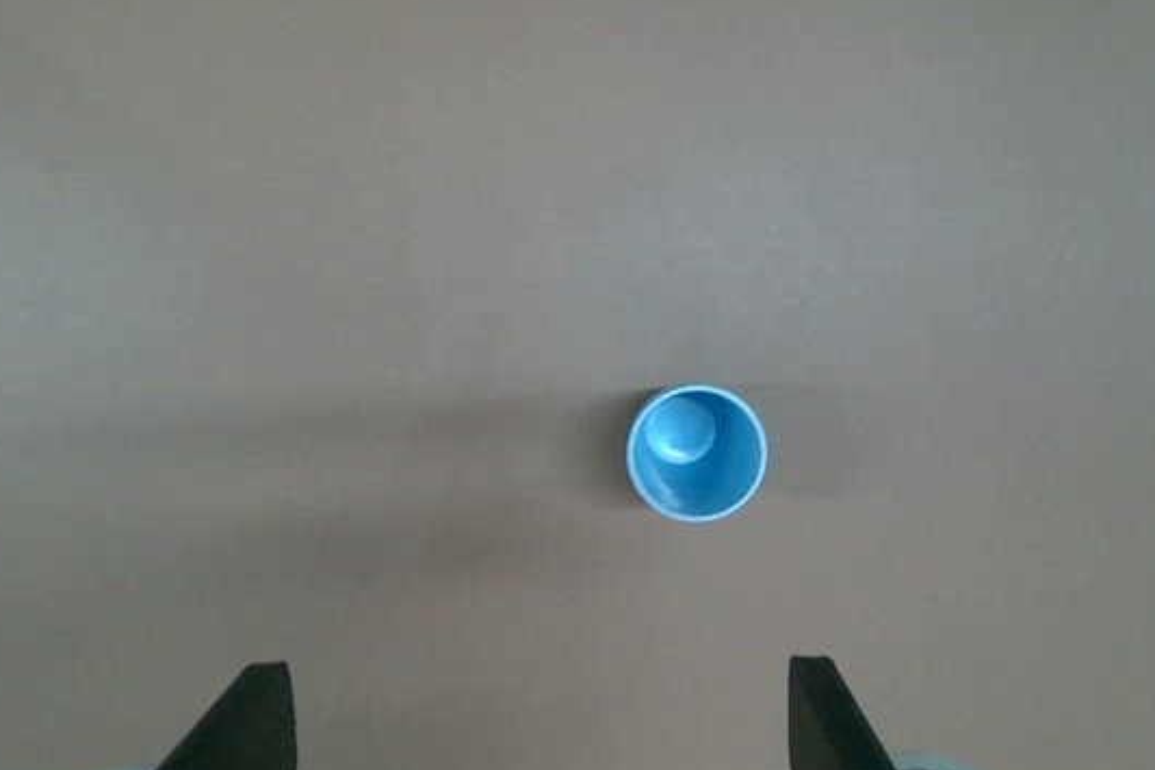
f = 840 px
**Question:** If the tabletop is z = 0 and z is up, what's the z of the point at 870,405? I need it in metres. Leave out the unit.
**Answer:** 0.000

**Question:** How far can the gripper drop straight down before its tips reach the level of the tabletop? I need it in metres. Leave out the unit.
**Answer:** 0.417

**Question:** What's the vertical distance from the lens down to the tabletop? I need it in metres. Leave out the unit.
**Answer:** 0.576

